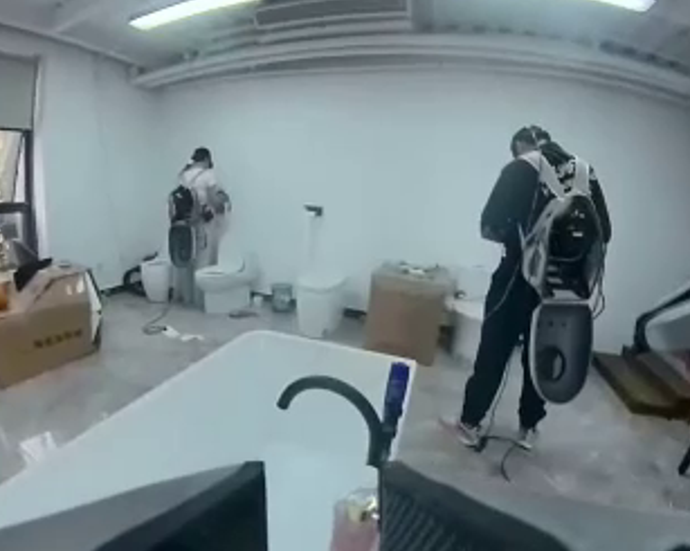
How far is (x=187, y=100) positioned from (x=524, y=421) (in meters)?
4.80

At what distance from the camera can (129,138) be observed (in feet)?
11.85

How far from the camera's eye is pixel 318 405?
1.40m

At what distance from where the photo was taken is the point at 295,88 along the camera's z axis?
345.6cm

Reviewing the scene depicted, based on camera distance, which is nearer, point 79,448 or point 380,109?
point 79,448

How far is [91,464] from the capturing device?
2.151 feet

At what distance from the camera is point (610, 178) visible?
9.012ft

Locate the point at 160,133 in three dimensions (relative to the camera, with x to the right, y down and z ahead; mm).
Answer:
(-2430, -1936, 4016)

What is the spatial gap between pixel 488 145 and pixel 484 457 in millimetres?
2699

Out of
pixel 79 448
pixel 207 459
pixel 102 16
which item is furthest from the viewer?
pixel 102 16

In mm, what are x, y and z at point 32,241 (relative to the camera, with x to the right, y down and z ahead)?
(-3299, -420, 2782)

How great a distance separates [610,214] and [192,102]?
482.3 centimetres

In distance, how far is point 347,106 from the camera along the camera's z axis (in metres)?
3.33

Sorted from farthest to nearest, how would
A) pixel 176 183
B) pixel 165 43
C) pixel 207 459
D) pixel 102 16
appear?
pixel 176 183
pixel 165 43
pixel 102 16
pixel 207 459

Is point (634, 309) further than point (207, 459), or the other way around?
point (634, 309)

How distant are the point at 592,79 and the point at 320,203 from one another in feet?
9.59

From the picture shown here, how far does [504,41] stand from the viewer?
246.9 centimetres

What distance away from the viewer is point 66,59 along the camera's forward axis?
2589mm

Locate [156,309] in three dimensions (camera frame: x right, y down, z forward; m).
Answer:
(-2.018, 0.342, 3.295)

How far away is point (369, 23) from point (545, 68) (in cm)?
161.4

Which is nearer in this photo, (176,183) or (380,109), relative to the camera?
(380,109)

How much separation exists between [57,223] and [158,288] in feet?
4.34

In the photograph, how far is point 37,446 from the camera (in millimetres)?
1184
